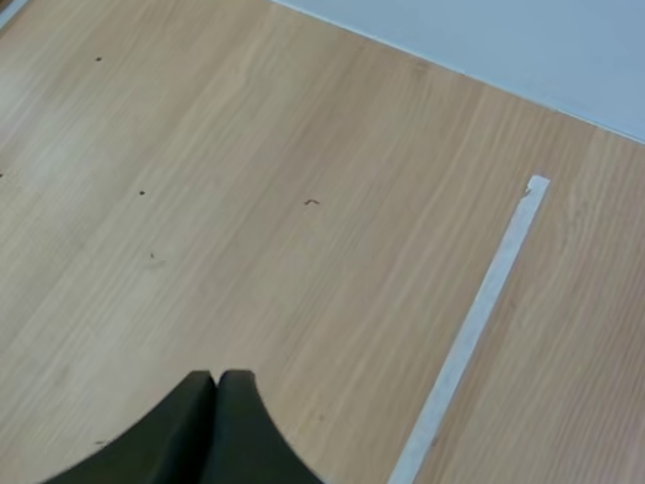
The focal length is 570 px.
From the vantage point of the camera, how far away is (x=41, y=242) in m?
0.374

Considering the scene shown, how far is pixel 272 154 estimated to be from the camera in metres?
0.400

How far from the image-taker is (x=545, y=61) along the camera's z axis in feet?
1.300

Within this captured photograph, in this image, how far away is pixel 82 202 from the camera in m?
0.386

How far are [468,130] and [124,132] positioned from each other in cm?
25.0

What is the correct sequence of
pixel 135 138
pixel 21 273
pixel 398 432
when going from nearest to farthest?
pixel 398 432
pixel 21 273
pixel 135 138

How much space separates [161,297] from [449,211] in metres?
0.197

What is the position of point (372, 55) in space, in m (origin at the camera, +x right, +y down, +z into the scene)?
(0.038, -0.142, 0.434)

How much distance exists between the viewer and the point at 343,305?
356 mm

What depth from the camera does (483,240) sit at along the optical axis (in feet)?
1.222

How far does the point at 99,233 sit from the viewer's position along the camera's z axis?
37.7 cm

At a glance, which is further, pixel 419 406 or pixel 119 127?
pixel 119 127

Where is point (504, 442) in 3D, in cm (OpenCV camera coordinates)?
(10.2, 11.3, 32.3)

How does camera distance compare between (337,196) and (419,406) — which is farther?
(337,196)

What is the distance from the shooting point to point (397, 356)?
343mm

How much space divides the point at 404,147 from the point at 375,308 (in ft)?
0.395

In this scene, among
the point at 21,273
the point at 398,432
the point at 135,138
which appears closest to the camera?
the point at 398,432

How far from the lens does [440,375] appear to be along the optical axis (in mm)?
338

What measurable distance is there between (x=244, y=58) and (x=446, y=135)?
16.5 centimetres

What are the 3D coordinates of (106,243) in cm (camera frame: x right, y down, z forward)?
(-14.7, 0.1, 37.4)

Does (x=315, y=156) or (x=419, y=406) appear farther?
(x=315, y=156)

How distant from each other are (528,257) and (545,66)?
13.7 centimetres

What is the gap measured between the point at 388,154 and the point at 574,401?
194 mm
